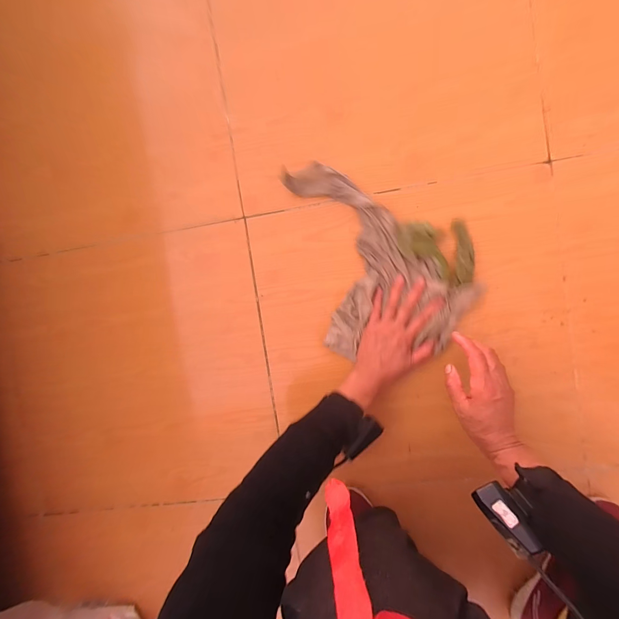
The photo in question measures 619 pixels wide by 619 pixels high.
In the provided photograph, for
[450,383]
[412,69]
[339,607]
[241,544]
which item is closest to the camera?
[339,607]

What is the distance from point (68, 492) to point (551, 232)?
1.001m

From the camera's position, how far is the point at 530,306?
1.555 feet

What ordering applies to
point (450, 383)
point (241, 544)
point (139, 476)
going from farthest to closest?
1. point (139, 476)
2. point (450, 383)
3. point (241, 544)

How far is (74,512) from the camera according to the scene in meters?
0.585

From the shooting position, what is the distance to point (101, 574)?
594mm

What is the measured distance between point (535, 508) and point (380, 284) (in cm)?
33.7

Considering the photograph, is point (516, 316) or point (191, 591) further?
point (516, 316)

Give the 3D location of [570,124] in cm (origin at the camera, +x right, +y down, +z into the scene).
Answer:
(40.8, -28.9, 45.8)

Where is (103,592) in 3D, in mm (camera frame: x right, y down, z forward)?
(-418, 577, 598)

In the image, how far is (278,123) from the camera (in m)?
0.519

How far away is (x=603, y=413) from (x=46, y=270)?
0.978 metres

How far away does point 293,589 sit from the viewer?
0.233 metres

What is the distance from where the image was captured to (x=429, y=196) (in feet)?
1.584

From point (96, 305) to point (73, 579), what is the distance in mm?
570

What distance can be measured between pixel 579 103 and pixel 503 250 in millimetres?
250

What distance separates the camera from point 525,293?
1.555 ft

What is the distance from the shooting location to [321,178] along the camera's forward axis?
0.486 metres

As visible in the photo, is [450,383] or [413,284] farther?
[413,284]

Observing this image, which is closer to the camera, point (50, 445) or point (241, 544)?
point (241, 544)

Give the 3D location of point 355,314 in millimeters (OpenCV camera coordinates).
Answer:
(76, 8, 489)

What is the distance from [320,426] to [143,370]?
370 millimetres

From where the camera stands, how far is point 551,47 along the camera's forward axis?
0.459 m
